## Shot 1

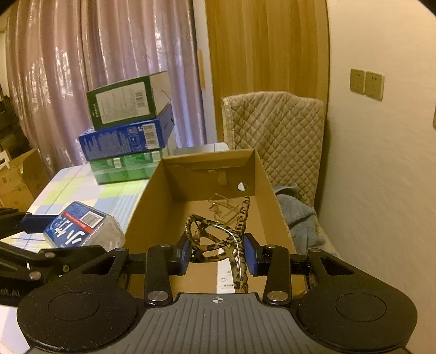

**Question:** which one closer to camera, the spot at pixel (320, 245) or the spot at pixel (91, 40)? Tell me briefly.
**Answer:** The spot at pixel (320, 245) is the nearer one.

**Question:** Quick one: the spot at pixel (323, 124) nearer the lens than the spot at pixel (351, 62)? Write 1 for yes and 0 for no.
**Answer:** 0

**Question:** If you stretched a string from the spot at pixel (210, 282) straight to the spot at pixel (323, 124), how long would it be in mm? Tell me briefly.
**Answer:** Roughly 741 mm.

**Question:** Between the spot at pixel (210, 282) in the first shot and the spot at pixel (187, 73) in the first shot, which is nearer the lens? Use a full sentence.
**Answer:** The nearer one is the spot at pixel (210, 282) in the first shot.

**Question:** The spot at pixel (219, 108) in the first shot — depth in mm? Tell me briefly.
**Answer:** 727 mm, roughly.

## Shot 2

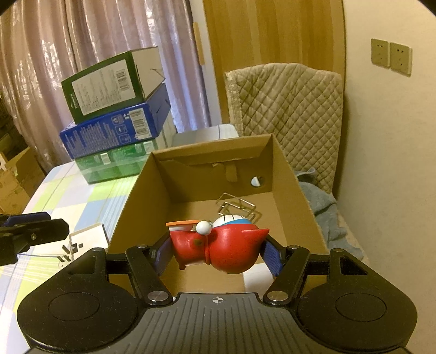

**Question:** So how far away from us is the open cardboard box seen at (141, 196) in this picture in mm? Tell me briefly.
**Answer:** About 288 mm from the camera.

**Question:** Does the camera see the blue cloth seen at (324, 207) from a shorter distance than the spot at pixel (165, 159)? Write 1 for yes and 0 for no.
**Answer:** 0

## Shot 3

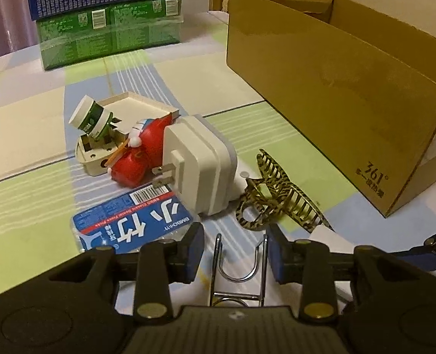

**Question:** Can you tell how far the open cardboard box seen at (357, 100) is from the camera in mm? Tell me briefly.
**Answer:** I'd estimate 216 mm.

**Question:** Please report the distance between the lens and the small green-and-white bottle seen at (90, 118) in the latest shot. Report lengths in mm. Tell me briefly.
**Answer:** Roughly 232 mm from the viewpoint.

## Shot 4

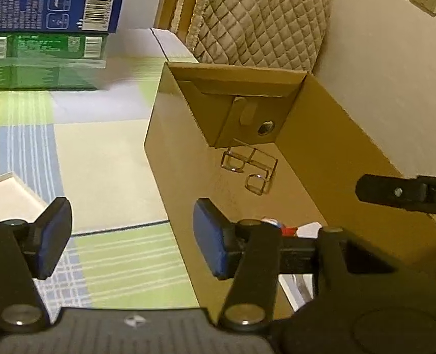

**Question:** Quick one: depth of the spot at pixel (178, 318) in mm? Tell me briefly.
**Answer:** I'd estimate 65 mm.

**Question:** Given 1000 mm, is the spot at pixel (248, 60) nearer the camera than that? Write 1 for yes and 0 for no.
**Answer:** 1

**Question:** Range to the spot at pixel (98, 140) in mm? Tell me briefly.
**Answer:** Maybe 470 mm.

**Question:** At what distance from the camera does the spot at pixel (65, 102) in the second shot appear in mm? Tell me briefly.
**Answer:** The depth is 1178 mm.

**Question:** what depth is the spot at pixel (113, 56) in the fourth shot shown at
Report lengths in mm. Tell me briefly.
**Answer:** Roughly 622 mm.

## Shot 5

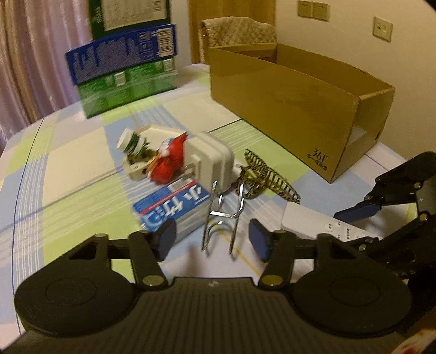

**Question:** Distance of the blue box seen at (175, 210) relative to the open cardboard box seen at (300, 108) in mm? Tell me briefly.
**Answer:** Estimated: 205 mm.

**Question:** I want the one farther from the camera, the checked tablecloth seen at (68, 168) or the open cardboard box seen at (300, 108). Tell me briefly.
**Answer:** The checked tablecloth.

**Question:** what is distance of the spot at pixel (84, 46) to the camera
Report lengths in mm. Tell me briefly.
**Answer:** That's 322 mm.

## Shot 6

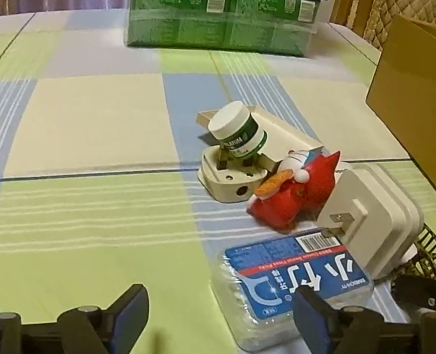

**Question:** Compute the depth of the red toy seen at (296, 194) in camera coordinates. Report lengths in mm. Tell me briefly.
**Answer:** About 252 mm.

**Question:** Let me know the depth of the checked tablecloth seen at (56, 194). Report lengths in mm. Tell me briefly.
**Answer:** That's 262 mm.

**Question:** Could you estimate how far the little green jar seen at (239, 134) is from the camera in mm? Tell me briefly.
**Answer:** That's 262 mm.

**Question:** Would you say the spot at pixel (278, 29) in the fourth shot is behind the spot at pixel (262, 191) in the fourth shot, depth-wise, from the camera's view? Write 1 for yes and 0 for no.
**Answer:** 1

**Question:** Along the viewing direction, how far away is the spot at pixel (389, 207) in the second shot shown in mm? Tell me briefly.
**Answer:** I'd estimate 512 mm.

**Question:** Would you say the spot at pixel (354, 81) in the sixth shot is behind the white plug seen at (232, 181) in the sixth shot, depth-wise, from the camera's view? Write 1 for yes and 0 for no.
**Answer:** 1

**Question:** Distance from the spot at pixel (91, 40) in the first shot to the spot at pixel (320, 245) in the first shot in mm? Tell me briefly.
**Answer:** The distance is about 1913 mm.

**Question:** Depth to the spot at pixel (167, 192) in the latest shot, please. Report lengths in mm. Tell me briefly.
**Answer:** The depth is 281 mm.

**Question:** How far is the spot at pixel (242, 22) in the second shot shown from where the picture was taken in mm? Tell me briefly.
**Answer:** Approximately 459 mm.

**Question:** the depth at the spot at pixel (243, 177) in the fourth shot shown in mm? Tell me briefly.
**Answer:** About 507 mm.

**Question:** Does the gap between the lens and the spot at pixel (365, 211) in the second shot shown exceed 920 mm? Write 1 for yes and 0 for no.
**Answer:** 0

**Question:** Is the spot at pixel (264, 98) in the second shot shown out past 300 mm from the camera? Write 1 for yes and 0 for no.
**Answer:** 1

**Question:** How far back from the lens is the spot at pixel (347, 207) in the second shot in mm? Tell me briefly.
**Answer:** I'd say 786 mm.

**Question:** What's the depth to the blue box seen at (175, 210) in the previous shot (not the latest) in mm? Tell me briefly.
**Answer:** Somewhere near 199 mm.

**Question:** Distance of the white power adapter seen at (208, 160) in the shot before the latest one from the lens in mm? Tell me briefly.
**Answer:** I'd estimate 215 mm.

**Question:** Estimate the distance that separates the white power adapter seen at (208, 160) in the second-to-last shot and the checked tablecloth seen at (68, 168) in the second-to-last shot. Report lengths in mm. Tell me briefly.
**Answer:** 273 mm

